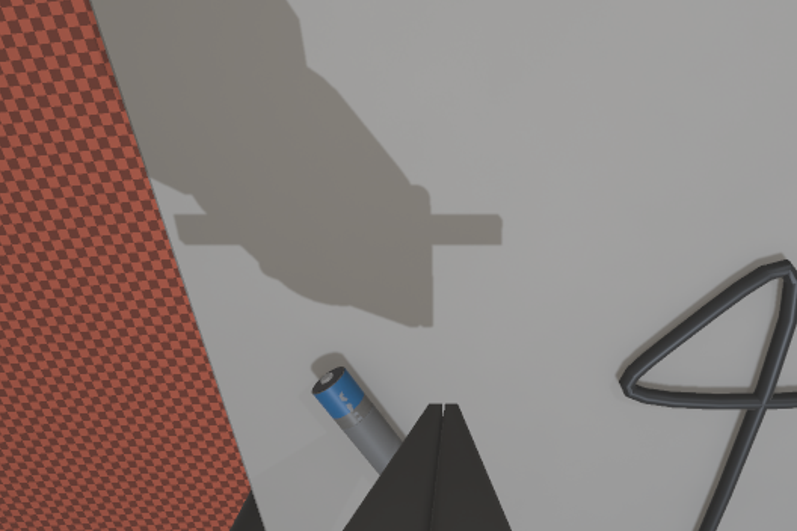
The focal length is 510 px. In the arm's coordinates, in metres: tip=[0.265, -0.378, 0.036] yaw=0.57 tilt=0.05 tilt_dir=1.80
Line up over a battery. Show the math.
Battery: at (356, 417)
Where the gripper would land: (449, 351)
Offset right in the image ≈ -0.033 m
Offset up in the image ≈ -0.019 m
Image right, in the arm's axes = (cos(yaw), sin(yaw)) = (cos(0.57), sin(0.57)) = (0.842, 0.540)
Image up, in the arm's axes = (-sin(yaw), cos(yaw)) = (-0.540, 0.842)
Move = offset right × image right + offset up × image up = -0.033 × (0.842, 0.540) + (-0.019) × (-0.540, 0.842) = (-0.018, -0.034) m
New position = tip + move = (0.265, -0.378) + (-0.018, -0.034) = (0.247, -0.412) m
Distance to move = √((-0.018)² + (-0.034)²) = 0.038 m
Lined up before the move (within 0.02 m)? 0.038 ≥ 0.02, so no
